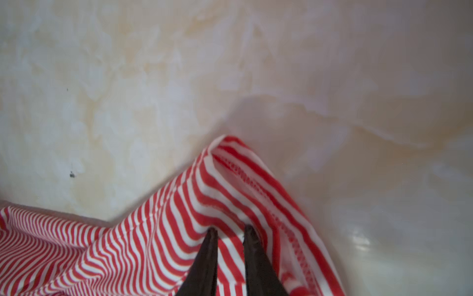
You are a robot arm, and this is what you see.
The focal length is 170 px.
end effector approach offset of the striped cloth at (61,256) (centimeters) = 5.1
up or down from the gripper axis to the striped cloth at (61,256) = down
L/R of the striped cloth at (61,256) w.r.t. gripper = left
